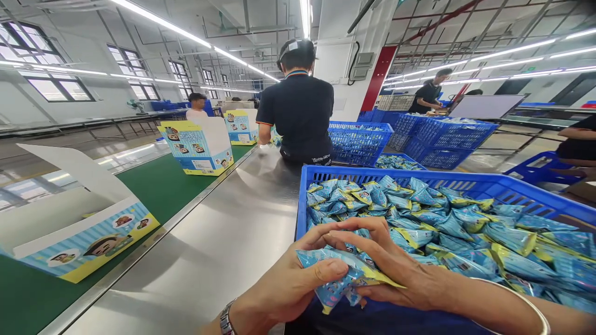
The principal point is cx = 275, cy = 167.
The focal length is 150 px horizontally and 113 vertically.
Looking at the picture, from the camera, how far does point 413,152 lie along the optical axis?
2.205 metres

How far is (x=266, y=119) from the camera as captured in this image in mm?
804

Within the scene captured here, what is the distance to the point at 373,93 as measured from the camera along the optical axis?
6.306 ft

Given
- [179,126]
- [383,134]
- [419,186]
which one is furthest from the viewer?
[383,134]

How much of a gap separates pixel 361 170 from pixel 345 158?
81.2 cm

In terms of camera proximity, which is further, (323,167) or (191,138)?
(191,138)

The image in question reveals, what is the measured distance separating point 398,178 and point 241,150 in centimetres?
109.8

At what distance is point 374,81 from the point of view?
5.939 feet

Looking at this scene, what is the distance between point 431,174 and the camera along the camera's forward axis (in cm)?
50.8

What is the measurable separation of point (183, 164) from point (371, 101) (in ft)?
8.443

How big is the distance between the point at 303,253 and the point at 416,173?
0.592 meters

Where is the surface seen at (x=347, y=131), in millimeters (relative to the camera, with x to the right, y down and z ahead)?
(570, -383, 1155)

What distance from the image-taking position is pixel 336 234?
0.182m

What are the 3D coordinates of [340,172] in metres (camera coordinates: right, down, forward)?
(0.252, 0.028, 0.566)

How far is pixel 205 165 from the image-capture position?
751 millimetres

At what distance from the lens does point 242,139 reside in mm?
1228

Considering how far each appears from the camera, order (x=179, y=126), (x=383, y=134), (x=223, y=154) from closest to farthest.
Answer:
1. (x=179, y=126)
2. (x=223, y=154)
3. (x=383, y=134)

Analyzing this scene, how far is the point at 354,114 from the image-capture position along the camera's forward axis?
7.028 ft

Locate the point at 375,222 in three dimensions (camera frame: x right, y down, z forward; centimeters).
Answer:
(13.3, 9.6, 19.3)

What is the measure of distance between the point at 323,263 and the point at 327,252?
0.018 metres

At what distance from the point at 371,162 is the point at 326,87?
88.2 centimetres

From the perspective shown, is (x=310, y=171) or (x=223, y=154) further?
(x=223, y=154)

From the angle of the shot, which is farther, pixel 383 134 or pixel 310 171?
pixel 383 134
